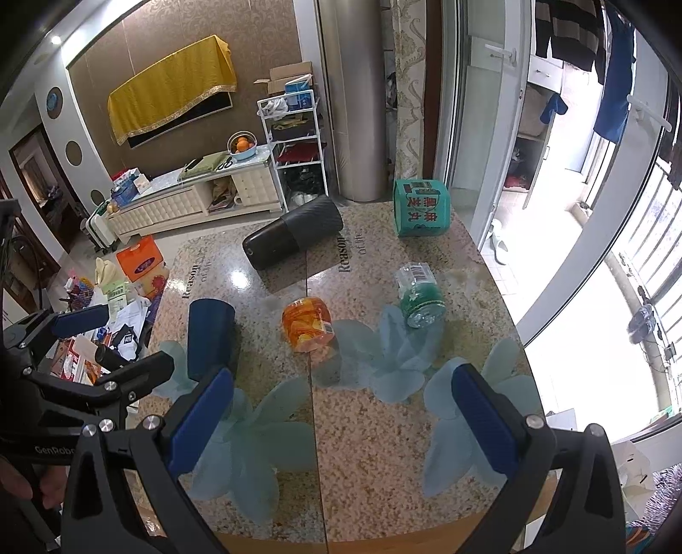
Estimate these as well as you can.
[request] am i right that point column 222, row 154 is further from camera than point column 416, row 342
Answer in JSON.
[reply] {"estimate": true}
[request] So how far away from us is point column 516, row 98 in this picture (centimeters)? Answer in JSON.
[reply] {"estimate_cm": 53.1}
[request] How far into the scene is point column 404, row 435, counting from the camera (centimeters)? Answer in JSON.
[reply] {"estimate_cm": 28.5}
